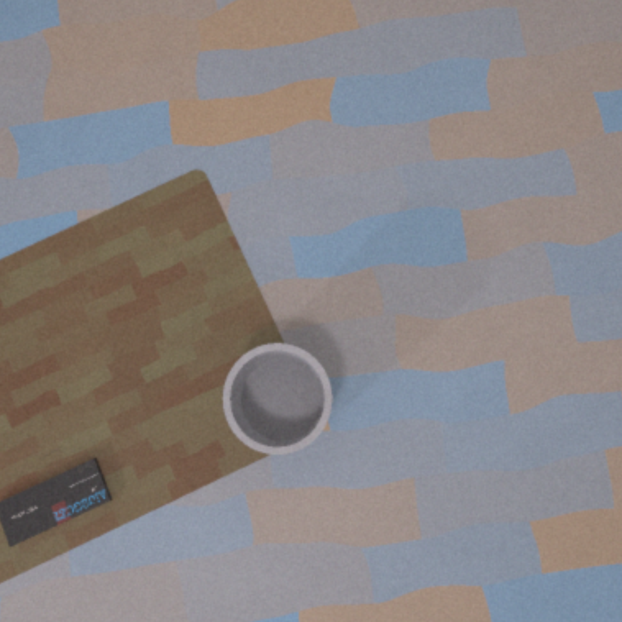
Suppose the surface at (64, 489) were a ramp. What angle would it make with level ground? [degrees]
About 0°.
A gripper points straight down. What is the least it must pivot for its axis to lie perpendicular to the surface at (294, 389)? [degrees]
About 0°.
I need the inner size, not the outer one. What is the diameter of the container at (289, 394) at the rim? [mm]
About 62 mm.
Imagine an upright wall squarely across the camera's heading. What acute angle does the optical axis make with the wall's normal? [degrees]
About 83°.
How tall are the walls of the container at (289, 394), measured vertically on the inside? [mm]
About 50 mm.
